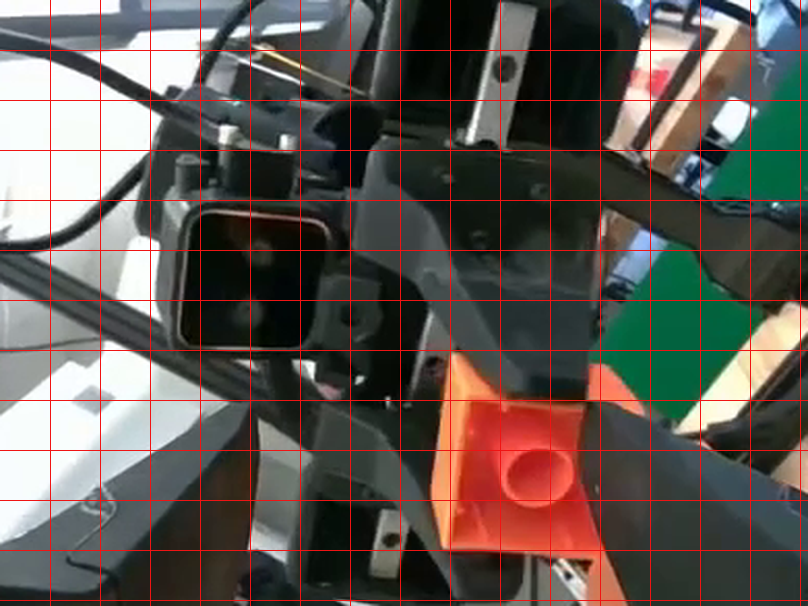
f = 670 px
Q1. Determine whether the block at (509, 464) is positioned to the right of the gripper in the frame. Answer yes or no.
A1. yes

